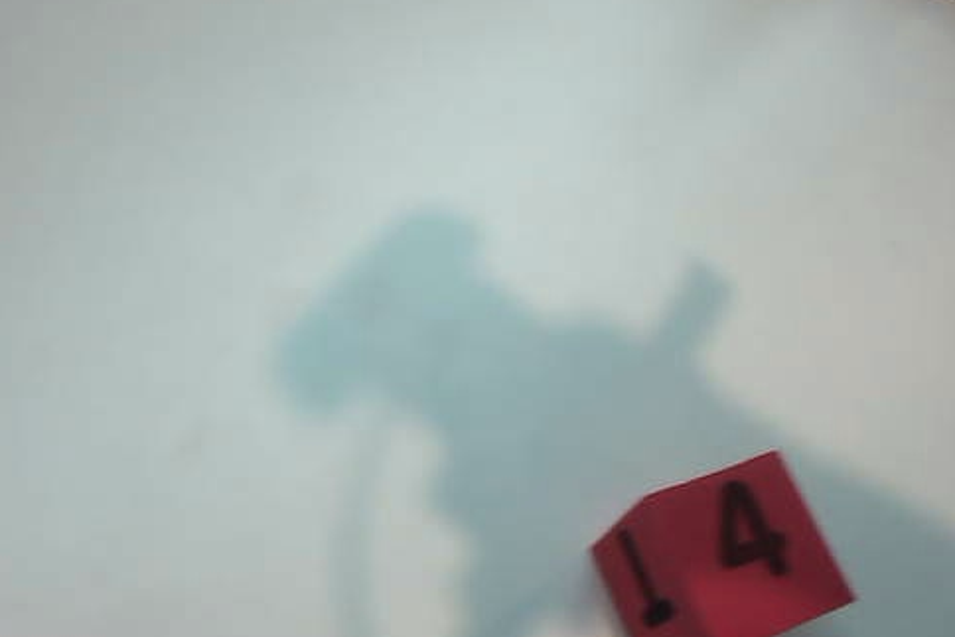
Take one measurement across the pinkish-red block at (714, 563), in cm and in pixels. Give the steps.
Real size ≈ 6.8 cm
Endpoints: (617, 607), (813, 519)
Apparent size = sqrt((813 - 617)^2 + (607 - 519)^2) = 215 px
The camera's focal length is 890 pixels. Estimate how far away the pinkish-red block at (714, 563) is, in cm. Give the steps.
Depth = focal length * real size / apparent size = 890 * 6.8 / 215 = 28.1 cm
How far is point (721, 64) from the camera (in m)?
0.43
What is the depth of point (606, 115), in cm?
39.6
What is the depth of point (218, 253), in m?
0.32
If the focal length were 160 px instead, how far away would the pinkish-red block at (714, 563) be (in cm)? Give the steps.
Depth = focal length * real size / apparent size = 160 * 6.8 / 215 = 5.1 cm
